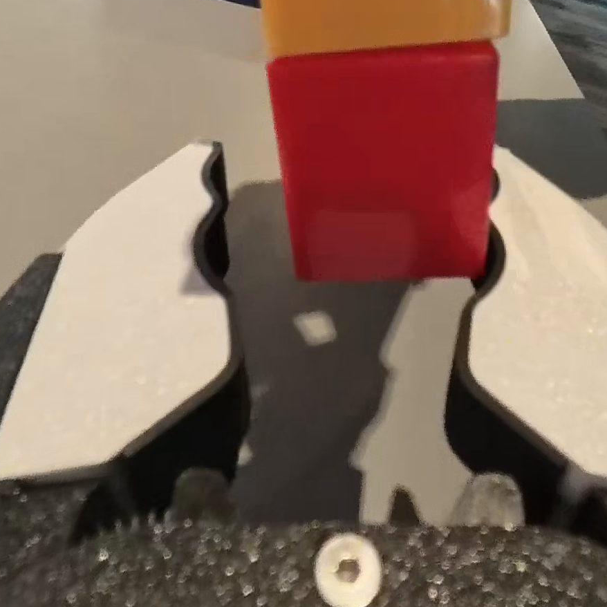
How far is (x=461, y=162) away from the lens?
0.08 m

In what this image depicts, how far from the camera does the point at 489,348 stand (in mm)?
76

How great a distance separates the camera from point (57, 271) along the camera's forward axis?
0.299 feet

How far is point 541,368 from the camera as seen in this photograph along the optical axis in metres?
0.07

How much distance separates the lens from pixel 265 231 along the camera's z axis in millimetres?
277

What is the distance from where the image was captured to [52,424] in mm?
72

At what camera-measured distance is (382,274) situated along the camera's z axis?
0.302 feet
